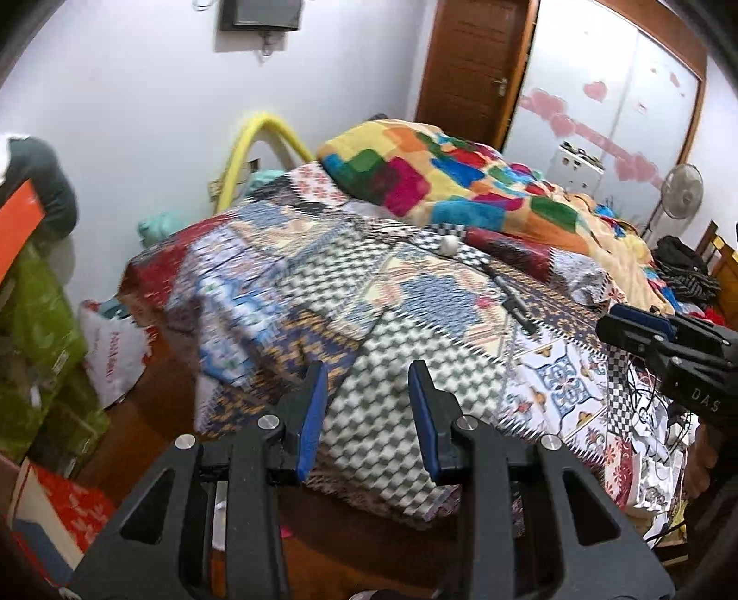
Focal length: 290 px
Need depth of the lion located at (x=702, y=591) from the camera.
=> Not in view
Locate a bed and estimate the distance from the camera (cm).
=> (x=415, y=295), 43.1 cm
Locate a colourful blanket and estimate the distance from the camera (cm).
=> (x=461, y=184), 71.8 cm
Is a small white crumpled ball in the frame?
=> Yes
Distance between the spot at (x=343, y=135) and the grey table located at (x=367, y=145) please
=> No grey table visible
